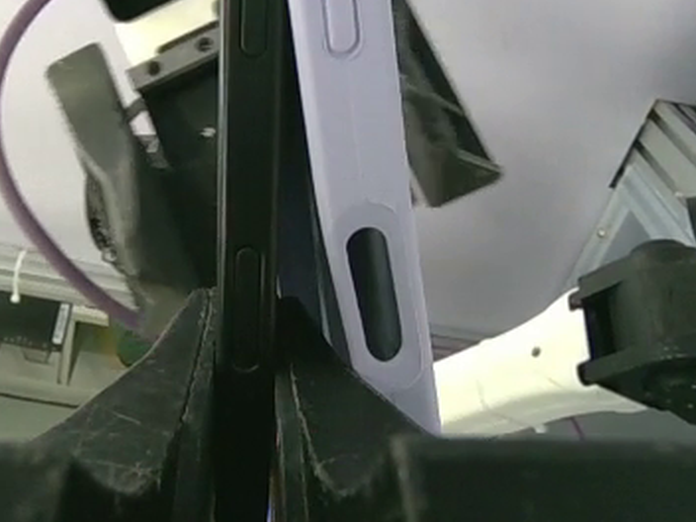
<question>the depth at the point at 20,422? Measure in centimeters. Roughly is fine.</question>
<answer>293 cm</answer>
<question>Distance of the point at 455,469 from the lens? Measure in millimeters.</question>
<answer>35 mm</answer>
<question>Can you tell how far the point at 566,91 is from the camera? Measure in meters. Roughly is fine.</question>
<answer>0.69 m</answer>
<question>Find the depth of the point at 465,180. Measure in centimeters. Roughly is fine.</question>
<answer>22 cm</answer>
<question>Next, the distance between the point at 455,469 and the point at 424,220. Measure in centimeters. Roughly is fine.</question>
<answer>73 cm</answer>
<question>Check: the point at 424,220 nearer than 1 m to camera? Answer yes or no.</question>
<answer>yes</answer>
